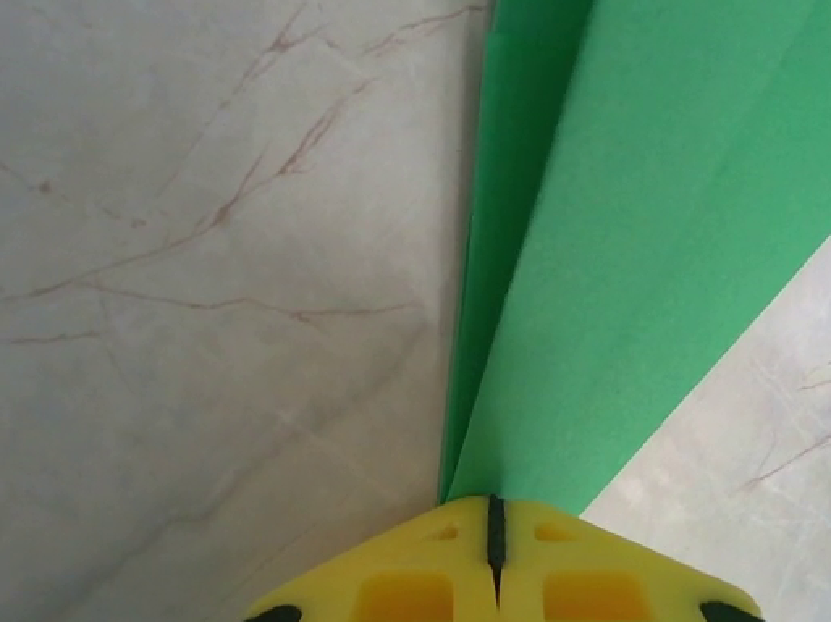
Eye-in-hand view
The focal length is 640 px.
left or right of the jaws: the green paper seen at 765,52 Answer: right
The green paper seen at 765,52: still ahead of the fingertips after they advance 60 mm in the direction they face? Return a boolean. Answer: False
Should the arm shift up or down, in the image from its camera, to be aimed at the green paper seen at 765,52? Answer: up
